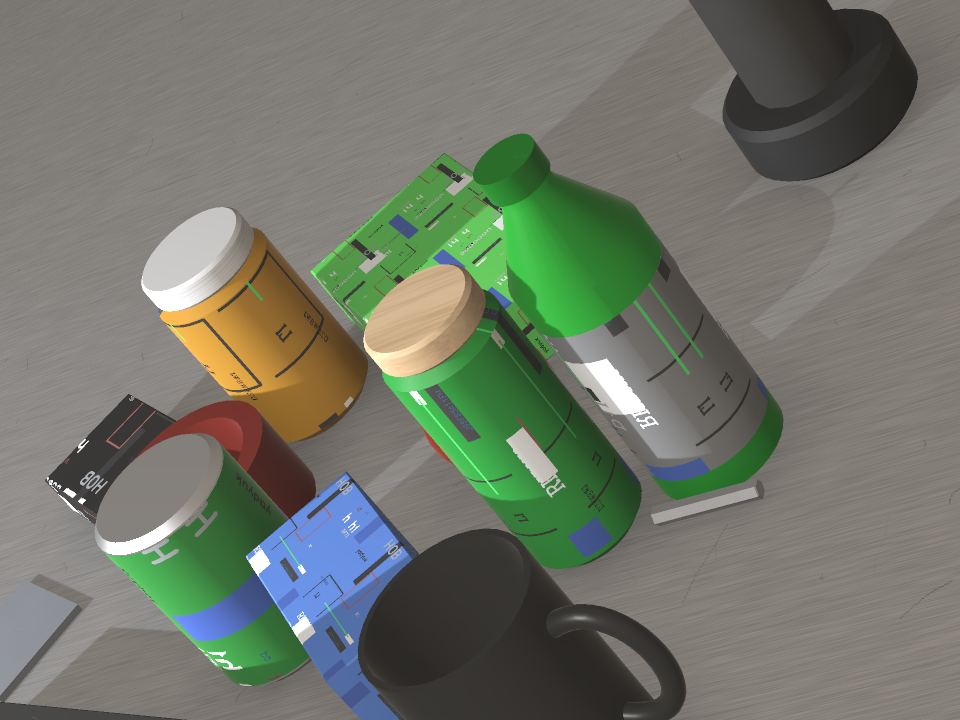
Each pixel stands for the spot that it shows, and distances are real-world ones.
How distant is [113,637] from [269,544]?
19.7cm

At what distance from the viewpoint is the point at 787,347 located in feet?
3.761

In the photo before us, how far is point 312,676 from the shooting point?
1176 mm

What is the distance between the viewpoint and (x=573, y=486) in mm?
1088

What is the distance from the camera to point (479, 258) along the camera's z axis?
127.6cm

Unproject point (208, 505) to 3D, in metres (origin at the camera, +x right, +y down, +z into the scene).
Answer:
(-0.124, 0.067, 1.132)

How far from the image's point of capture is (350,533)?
1106mm

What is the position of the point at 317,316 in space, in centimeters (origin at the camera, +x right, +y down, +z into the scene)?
(-8.6, -2.3, 130.3)

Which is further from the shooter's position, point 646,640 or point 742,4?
point 742,4

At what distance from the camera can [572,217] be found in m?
1.029

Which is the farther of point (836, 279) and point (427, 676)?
point (836, 279)

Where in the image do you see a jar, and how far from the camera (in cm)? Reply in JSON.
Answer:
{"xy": [255, 323], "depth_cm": 127.5}

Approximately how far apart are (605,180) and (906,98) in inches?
7.48

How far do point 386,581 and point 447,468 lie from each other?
175mm

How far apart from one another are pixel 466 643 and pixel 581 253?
169mm

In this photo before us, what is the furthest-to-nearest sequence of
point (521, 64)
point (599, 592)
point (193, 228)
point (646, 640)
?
1. point (521, 64)
2. point (193, 228)
3. point (599, 592)
4. point (646, 640)

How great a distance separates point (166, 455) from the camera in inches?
46.05

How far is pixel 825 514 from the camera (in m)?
1.050
